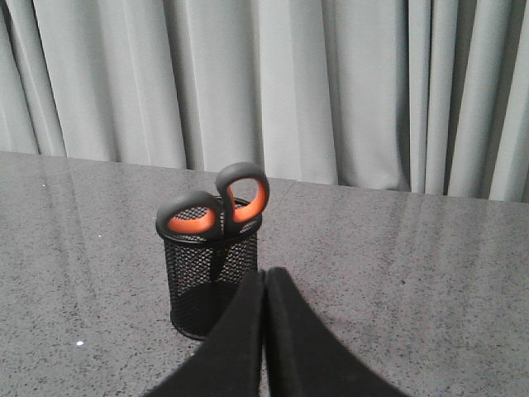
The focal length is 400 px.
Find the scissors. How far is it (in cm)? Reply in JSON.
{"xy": [208, 215], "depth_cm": 27.9}
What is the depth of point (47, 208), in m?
0.600
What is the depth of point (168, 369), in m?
0.317
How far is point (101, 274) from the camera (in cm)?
43.8
